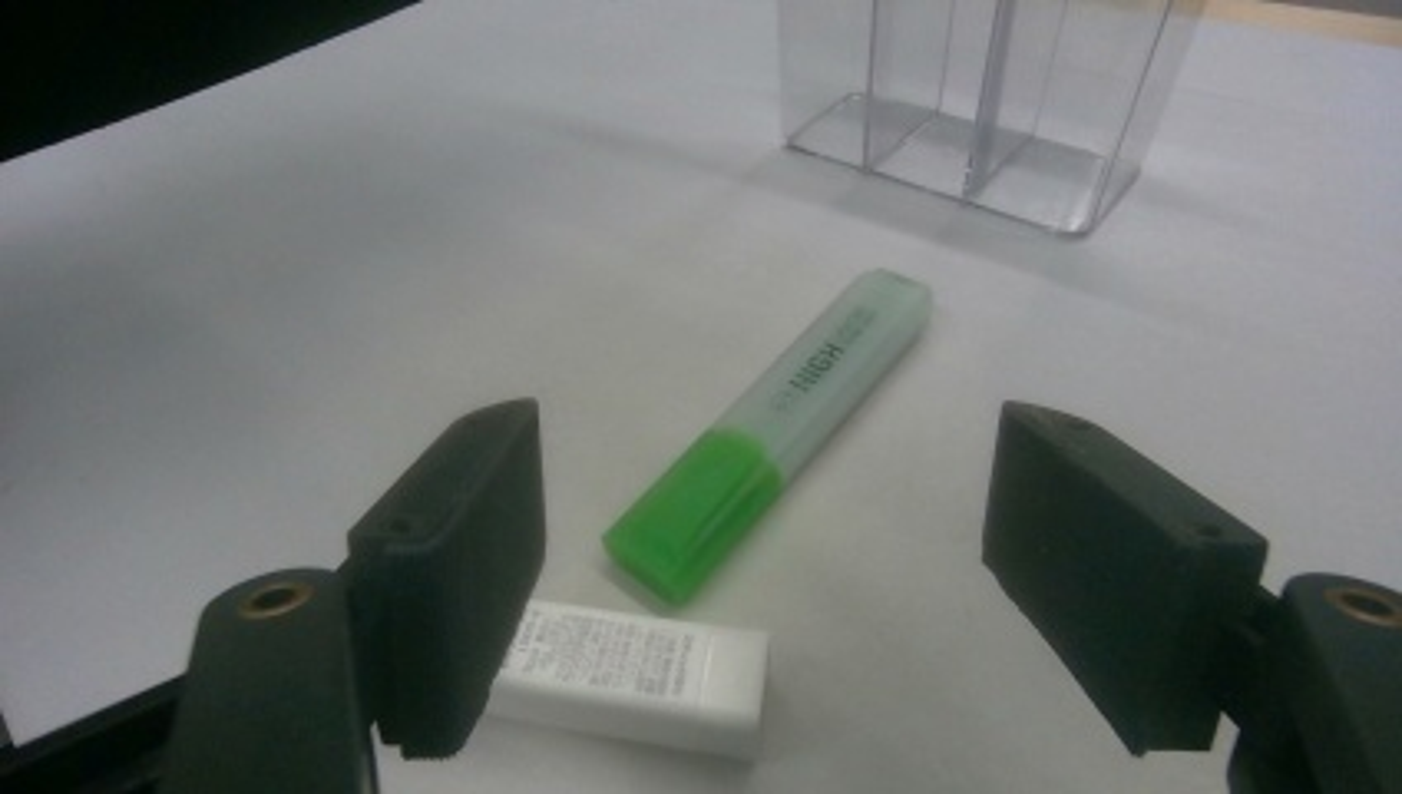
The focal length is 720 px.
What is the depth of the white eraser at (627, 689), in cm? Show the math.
Real size ≈ 2.4 cm
Edges: (620, 739), (638, 615)
Size in the image = √((638 - 620)² + (739 - 615)²) = 125 px
Depth = focal length · real size / size in the image = 720 · 2.4 / 125 = 13.8 cm
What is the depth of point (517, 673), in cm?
13.4
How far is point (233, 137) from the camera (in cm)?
35.7
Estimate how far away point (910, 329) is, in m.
0.205
